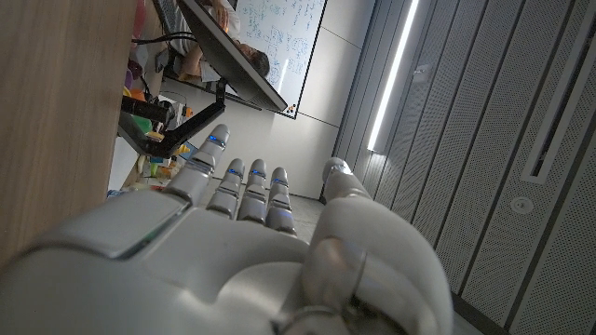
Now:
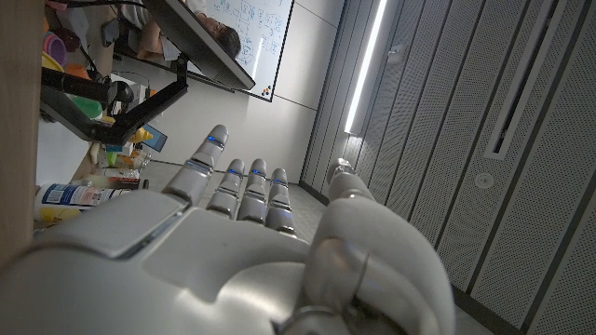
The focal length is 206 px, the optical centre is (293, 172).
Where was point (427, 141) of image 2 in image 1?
[456, 161]
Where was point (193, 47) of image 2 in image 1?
[231, 72]
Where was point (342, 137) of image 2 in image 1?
[364, 154]
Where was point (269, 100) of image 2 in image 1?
[293, 117]
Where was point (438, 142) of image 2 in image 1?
[468, 163]
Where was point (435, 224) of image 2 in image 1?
[466, 251]
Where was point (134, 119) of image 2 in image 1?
[179, 135]
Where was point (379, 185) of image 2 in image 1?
[403, 206]
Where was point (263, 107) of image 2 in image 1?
[287, 124]
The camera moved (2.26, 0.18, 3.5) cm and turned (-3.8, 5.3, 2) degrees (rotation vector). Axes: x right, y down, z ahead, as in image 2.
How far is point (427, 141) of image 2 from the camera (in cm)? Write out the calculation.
Match in image 1: (456, 161)
Lens distortion: small
With the camera's turn undone = (456, 161) rotated by (3.8, -5.3, -2) degrees = (427, 143)
Disparity in y = 143 − 141 = 2 px, too small to triangulate
Estimated depth ≈ 131.0 cm
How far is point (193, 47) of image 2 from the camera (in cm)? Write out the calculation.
Match in image 1: (231, 72)
Lens distortion: small, but non-square pixels can throw off triangulation
Estimated depth ≈ 56.9 cm
